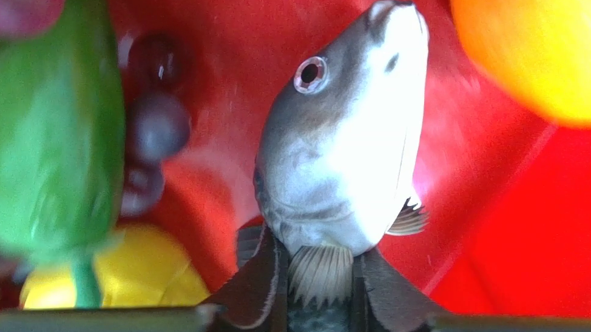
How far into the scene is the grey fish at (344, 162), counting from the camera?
3.7 inches
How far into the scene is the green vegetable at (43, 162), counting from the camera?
3.5 inches
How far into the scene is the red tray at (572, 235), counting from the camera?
4.4 inches
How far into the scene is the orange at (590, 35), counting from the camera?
2.8 inches
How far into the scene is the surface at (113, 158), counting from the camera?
3.9 inches
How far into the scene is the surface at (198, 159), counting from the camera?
6.2 inches
